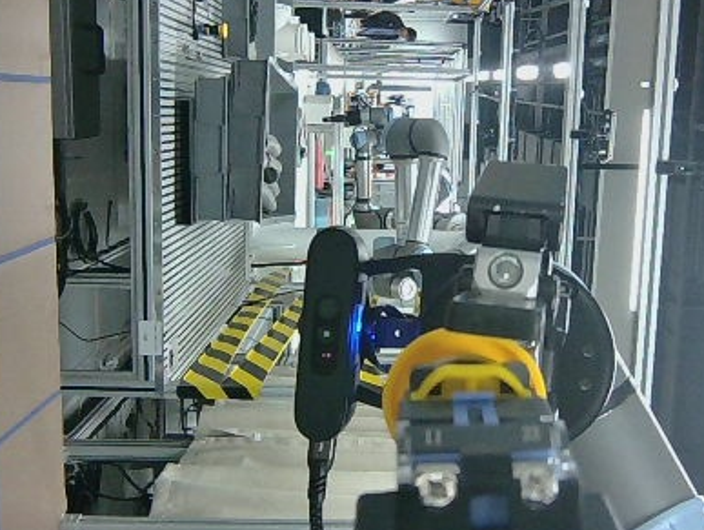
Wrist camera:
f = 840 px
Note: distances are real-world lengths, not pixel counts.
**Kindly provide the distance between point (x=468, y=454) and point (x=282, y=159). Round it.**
2.3 metres

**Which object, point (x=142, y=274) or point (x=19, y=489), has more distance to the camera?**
point (x=142, y=274)

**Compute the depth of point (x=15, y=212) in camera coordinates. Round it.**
1.2 metres

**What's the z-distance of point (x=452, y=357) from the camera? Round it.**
0.2 metres

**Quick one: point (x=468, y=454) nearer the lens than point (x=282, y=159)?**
yep

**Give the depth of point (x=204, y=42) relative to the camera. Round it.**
2.3 metres

